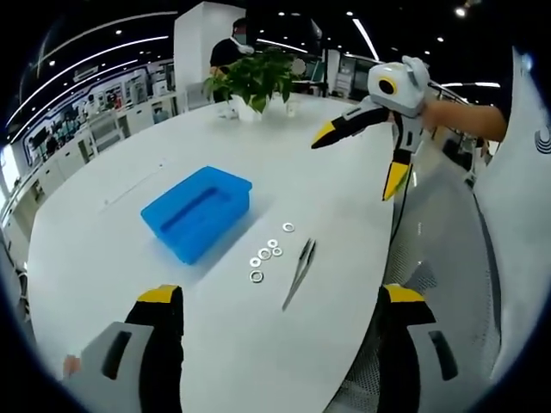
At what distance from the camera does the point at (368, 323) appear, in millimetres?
180 mm
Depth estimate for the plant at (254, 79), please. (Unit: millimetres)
523 mm
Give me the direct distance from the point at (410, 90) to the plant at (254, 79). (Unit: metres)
0.552 m
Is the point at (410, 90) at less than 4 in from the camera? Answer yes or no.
no
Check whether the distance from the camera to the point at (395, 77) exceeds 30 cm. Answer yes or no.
no
